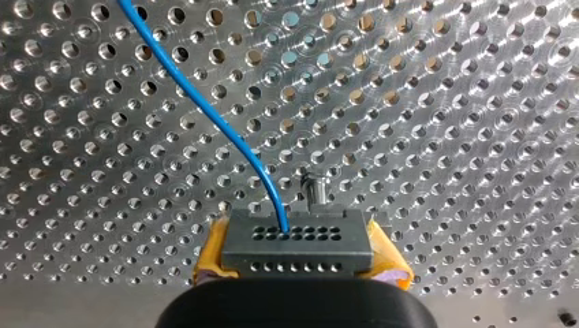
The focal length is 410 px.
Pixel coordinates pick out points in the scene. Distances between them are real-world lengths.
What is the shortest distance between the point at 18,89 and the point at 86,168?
2.32 inches

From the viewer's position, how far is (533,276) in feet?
1.019

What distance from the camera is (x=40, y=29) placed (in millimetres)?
221

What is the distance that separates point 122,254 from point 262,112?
153 millimetres

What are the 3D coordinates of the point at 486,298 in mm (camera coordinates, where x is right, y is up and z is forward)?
(152, -96, 322)

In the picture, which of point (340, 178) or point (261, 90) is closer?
point (261, 90)

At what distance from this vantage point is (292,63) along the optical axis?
0.231 metres

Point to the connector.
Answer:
[297, 242]

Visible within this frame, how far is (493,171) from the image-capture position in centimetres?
26.6

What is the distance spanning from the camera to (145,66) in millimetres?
232

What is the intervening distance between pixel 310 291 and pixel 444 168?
200 millimetres

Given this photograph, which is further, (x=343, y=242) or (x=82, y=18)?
(x=82, y=18)

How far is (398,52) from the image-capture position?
0.228 meters

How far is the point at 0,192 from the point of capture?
0.897 ft

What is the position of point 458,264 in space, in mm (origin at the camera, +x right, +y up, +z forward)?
(123, -65, 304)

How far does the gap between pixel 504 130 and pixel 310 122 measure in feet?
0.386

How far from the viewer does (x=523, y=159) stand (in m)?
0.261

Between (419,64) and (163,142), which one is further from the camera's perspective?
(163,142)
